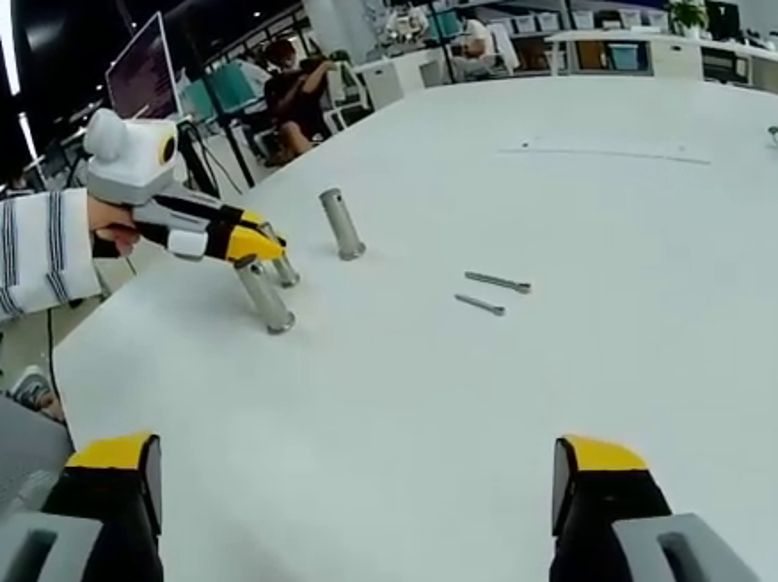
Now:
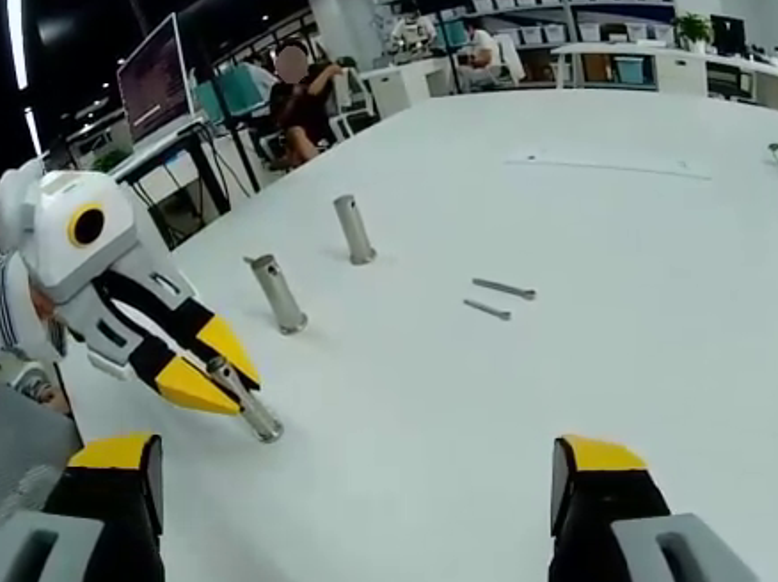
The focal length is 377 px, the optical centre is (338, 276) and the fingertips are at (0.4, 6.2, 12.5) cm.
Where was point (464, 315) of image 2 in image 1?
[456, 311]
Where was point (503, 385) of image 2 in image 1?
[497, 383]
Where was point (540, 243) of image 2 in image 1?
[536, 233]
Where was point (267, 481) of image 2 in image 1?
[260, 482]
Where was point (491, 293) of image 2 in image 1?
[484, 287]
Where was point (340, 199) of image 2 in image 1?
[326, 193]
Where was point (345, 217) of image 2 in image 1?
[332, 211]
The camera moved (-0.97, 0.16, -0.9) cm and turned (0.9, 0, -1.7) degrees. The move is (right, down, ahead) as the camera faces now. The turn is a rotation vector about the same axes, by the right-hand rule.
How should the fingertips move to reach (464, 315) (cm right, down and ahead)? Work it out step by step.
Match in image 1: (456, 311)
Lens distortion: small
Without the rotation = (456, 311) rotated by (-0.9, 0, 1.7) degrees = (455, 320)
Shift in x = 455 - 464 = -9 px, too small to triangulate
Depth by eye ≈ 25.6 cm
Right of the camera ≈ 8.9 cm
Down from the camera ≈ 2.8 cm
Offset = (right, down, depth) - fingertips = (8.9, 2.8, 25.6) - (0.4, 6.2, 12.5) = (8.5, -3.4, 13.1) cm
Would the fingertips close on that exact spot? no
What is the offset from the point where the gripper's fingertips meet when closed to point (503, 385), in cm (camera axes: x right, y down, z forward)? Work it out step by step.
Match in image 1: (497, 383)
Lens distortion: too large to triangulate
Depth by eye ≈ 19.6 cm
Right of the camera ≈ 9.5 cm
Down from the camera ≈ 6.3 cm
Offset = (right, down, depth) - fingertips = (9.5, 6.3, 19.6) - (0.4, 6.2, 12.5) = (9.1, 0.1, 7.1) cm
Would the fingertips close on that exact spot? no
